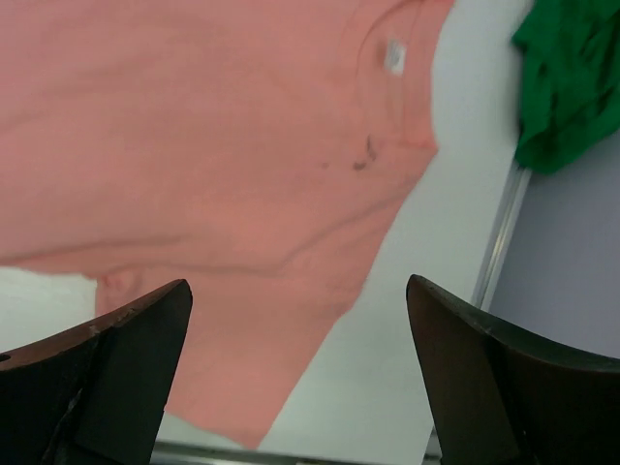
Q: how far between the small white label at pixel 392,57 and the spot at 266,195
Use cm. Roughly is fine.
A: 18 cm
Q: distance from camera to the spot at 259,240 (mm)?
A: 341 mm
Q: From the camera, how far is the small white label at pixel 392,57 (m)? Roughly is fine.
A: 0.36 m
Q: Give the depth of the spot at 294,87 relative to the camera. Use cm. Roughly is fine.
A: 34 cm
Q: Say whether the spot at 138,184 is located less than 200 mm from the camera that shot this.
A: no
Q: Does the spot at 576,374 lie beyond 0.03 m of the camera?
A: yes
